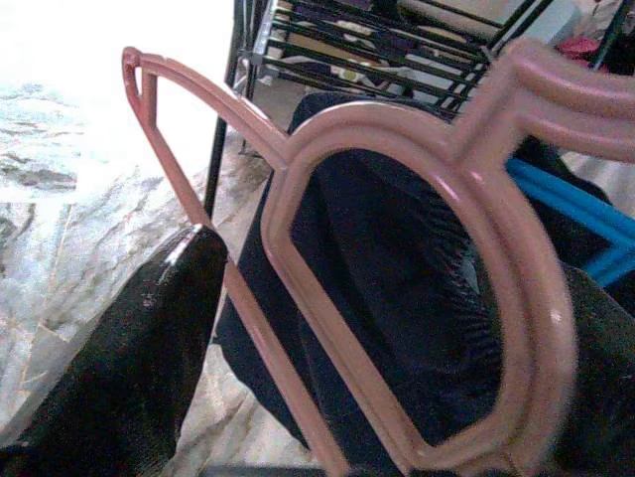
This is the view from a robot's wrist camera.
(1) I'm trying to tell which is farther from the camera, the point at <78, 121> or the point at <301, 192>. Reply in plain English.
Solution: The point at <78, 121> is farther.
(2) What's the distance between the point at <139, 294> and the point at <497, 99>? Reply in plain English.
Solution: Close to 72 mm.
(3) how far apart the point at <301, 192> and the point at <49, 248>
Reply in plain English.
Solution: approx 915 mm
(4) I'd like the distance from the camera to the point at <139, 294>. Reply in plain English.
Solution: Around 67 mm.
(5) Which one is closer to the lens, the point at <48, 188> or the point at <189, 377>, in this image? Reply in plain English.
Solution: The point at <189, 377>, by the look of it.
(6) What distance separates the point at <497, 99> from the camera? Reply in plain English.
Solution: The point at <497, 99> sits about 74 mm away.
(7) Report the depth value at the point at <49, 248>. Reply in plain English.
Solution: Estimated at 858 mm.
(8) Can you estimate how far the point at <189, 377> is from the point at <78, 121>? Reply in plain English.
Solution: 1276 mm
